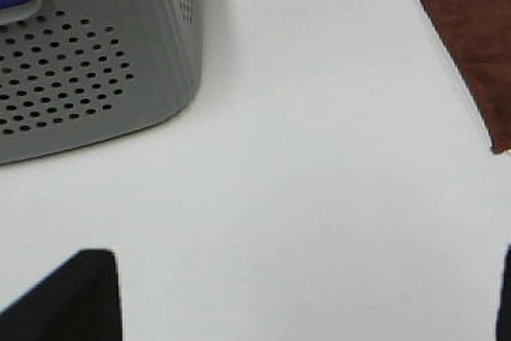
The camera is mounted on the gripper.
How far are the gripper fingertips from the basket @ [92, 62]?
About 32.4cm
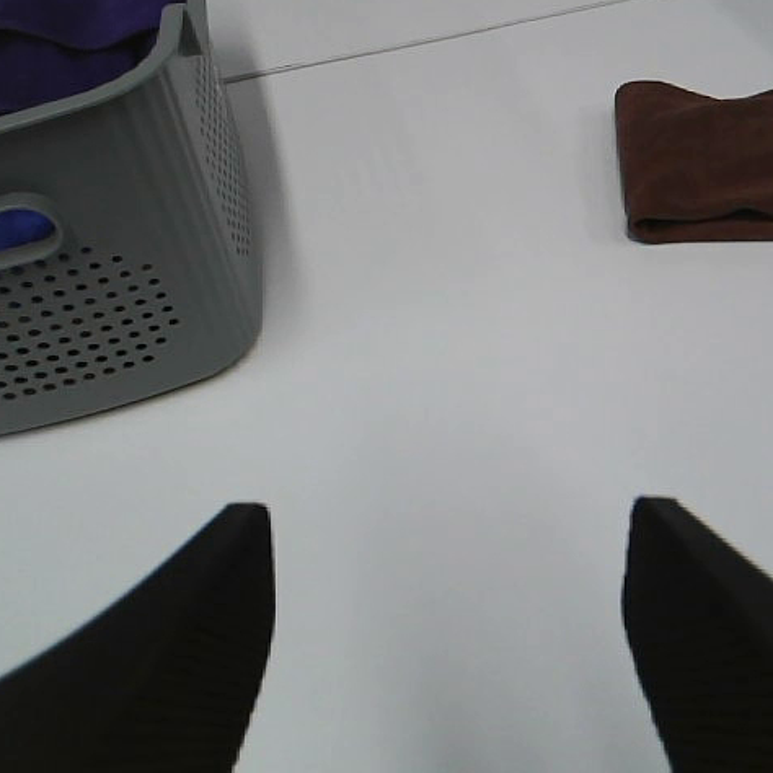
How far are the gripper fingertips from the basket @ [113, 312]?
About 33.2cm
